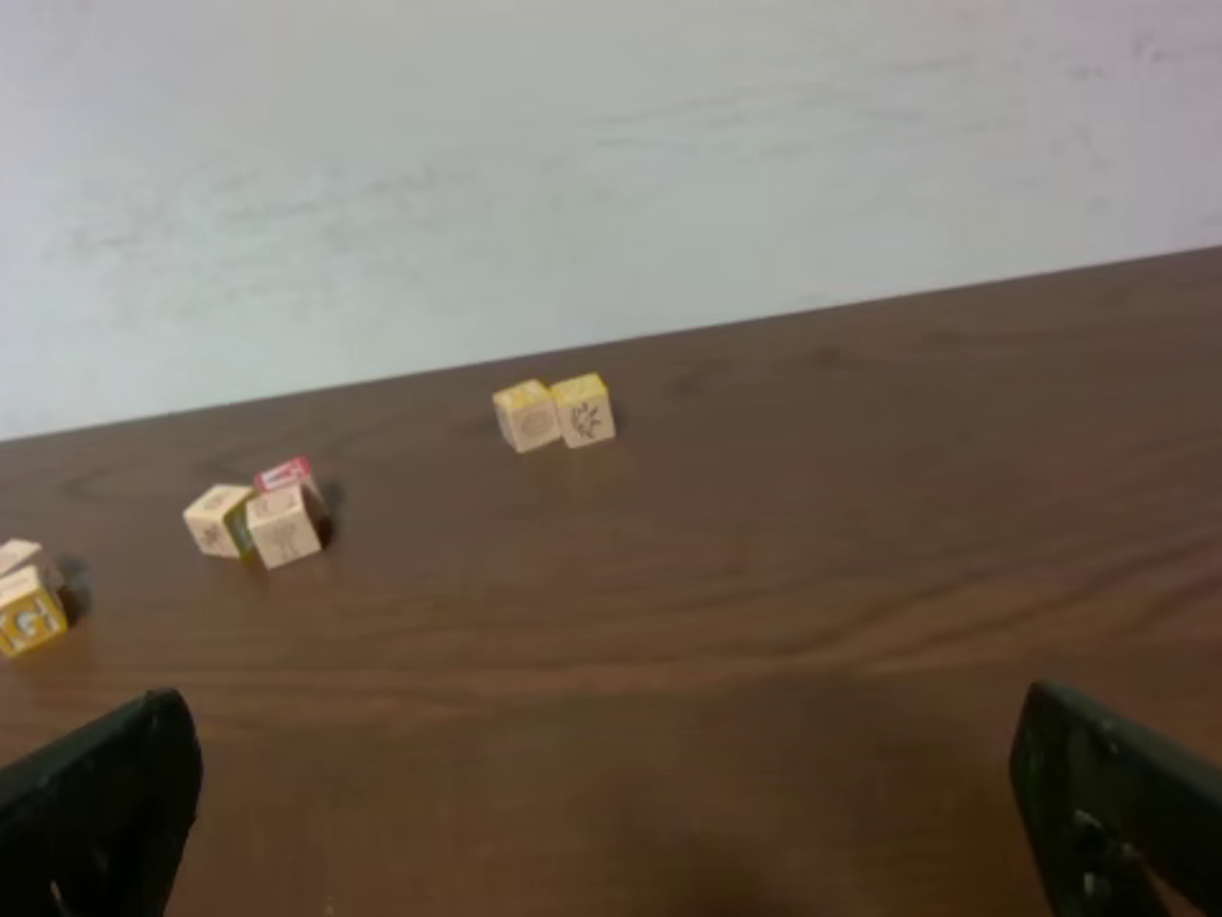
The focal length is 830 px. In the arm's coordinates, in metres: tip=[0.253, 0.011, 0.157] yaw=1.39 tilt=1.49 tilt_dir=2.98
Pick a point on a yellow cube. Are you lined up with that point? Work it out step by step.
Yellow cube: pixel (21, 612)
Spot straight below the gripper: below the image
Error right in the image ≈ -0.327 m
Error up in the image ≈ 0.256 m
Image right, in the arm's axes = (cos(yaw), sin(yaw)) = (cos(1.39), sin(1.39)) = (0.180, 0.984)
Image up, in the arm's axes = (-sin(yaw), cos(yaw)) = (-0.984, 0.180)
Move = error right × image right + error up × image up = -0.327 × (0.180, 0.984) + 0.256 × (-0.984, 0.180) = (-0.311, -0.276) m
Target = tip + move = (0.253, 0.011) + (-0.311, -0.276) = (-0.058, -0.265) m
Length of the move = √((-0.311)² + (-0.276)²) = 0.416 m
Lined up (within 0.02 m)? 0.416 ≥ 0.02, so no
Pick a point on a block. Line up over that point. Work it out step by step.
Block: pixel (581, 393)
Spot straight below the gripper: below the image
Error right in the image ≈ -0.036 m
Error up in the image ≈ 0.379 m
Image right, in the arm's axes = (cos(yaw), sin(yaw)) = (cos(1.39), sin(1.39)) = (0.180, 0.984)
Image up, in the arm's axes = (-sin(yaw), cos(yaw)) = (-0.984, 0.180)
Move = error right × image right + error up × image up = -0.036 × (0.180, 0.984) + 0.379 × (-0.984, 0.180) = (-0.379, 0.033) m
Target = tip + move = (0.253, 0.011) + (-0.379, 0.033) = (-0.126, 0.044) m
Length of the move = √((-0.379)² + 0.033²) = 0.380 m
Already lined up (within 0.02 m)? 0.380 ≥ 0.02, so no
